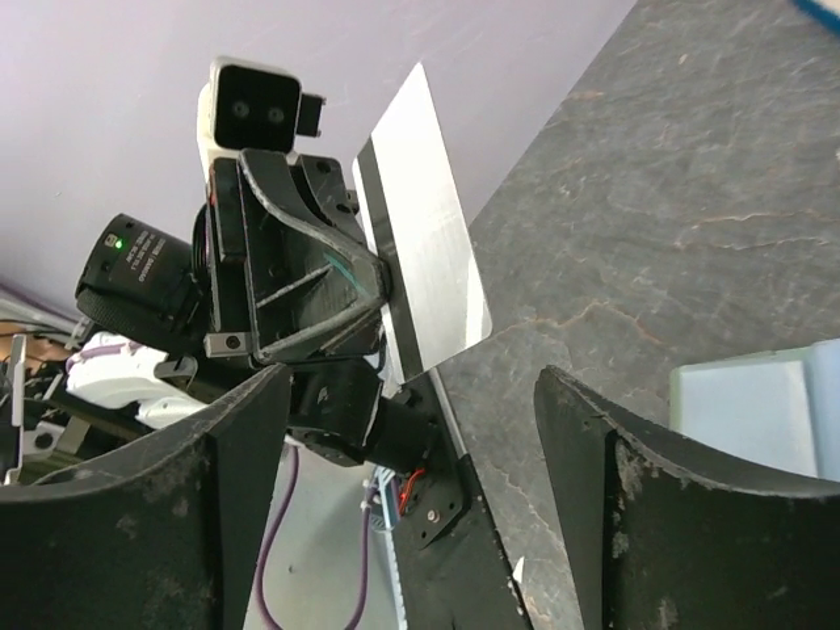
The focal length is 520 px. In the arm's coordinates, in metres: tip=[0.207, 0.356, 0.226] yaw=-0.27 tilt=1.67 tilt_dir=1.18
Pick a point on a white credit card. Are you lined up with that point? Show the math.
White credit card: pixel (436, 315)
Where the gripper would land if it went straight down: (765, 563)
Offset right in the picture ≈ 0.015 m (measured parallel to the ground, though from here the point appears left of the landing spot)
Offset up in the picture ≈ 0.011 m
Picture right, in the arm's axes = (cos(yaw), sin(yaw)) = (cos(-0.27), sin(-0.27)) = (0.964, -0.267)
Picture up, in the arm's axes = (-sin(yaw), cos(yaw)) = (0.267, 0.964)
Move = offset right * picture right + offset up * picture up = 0.015 * (0.964, -0.267) + 0.011 * (0.267, 0.964) = (0.017, 0.007) m
Goal = tip + move = (0.207, 0.356) + (0.017, 0.007) = (0.224, 0.363) m
Length of the move = sqrt(0.017^2 + 0.007^2) = 0.018 m
Lined up (within 0.02 m)? 0.018 < 0.02, so yes
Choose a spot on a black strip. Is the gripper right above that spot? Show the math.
Black strip: pixel (372, 180)
Where the gripper would land if it went straight down: (765, 563)
Offset right in the picture ≈ 0.014 m (measured parallel to the ground, though from here the point appears left of the landing spot)
Offset up in the picture ≈ 0.067 m
Picture right, in the arm's axes = (cos(yaw), sin(yaw)) = (cos(-0.27), sin(-0.27)) = (0.964, -0.267)
Picture up, in the arm's axes = (-sin(yaw), cos(yaw)) = (0.267, 0.964)
Move = offset right * picture right + offset up * picture up = 0.014 * (0.964, -0.267) + 0.067 * (0.267, 0.964) = (0.031, 0.061) m
Goal = tip + move = (0.207, 0.356) + (0.031, 0.061) = (0.238, 0.417) m
Length of the move = sqrt(0.031^2 + 0.061^2) = 0.068 m
Lined up (within 0.02 m)? 0.068 >= 0.02, so no
